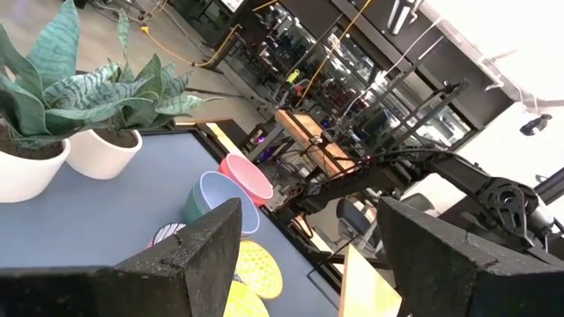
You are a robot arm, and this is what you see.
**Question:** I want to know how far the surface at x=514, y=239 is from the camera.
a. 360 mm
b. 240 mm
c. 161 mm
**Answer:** a.

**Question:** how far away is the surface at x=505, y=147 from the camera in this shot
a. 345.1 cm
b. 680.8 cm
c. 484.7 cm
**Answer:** a.

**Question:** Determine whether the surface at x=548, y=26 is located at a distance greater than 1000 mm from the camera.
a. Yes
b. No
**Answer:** a.

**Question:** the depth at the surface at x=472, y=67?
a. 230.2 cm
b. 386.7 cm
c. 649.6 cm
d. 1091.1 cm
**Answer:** b.

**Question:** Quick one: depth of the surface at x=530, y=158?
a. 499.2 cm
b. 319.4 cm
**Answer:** b.

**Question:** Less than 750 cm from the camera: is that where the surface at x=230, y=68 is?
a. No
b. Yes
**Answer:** b.

